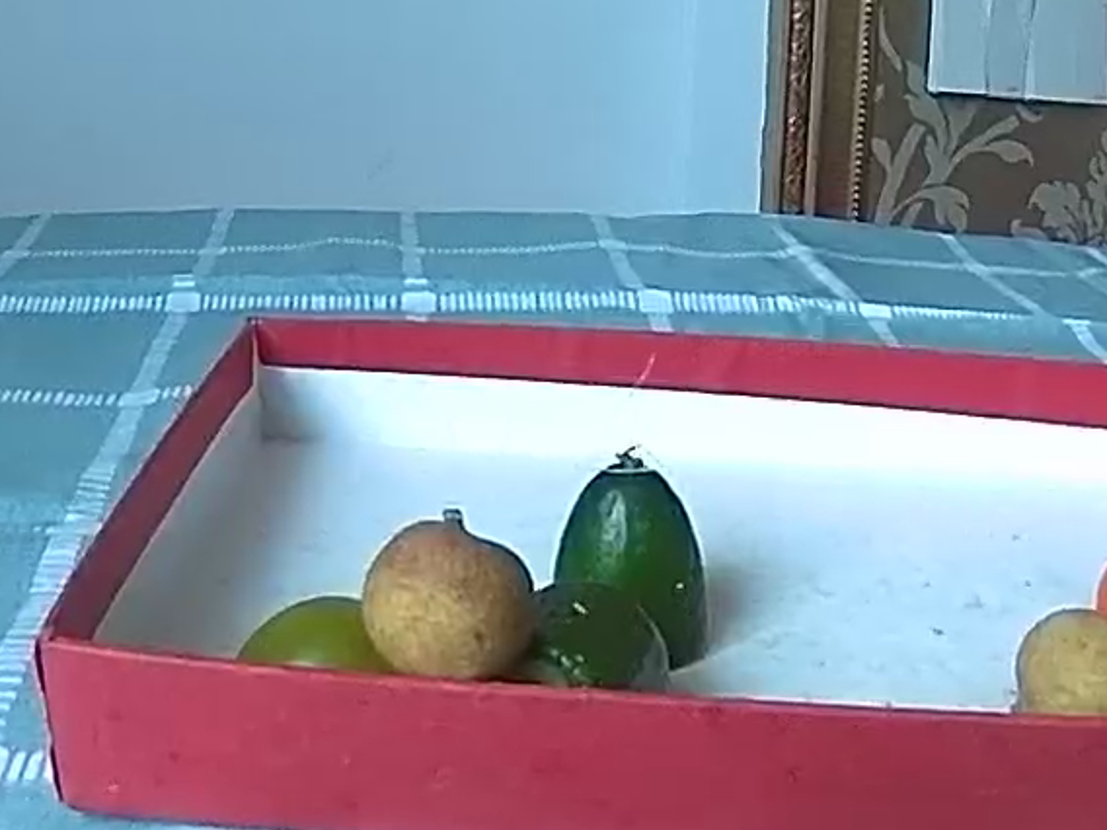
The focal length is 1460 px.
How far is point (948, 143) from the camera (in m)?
0.94
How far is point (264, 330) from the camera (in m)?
0.39
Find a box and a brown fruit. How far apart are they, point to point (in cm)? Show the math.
Box: pixel (885, 515), depth: about 35.9 cm
Brown fruit: pixel (443, 593), depth: about 21.9 cm
Gap across the image: about 11.6 cm
Depth gap = 35.9 - 21.9 = 14.0 cm
Distance = sqrt(gap across the image^2 + depth gap^2) = sqrt(11.6^2 + 14.0^2) = 18.2 cm
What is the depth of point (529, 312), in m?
0.54
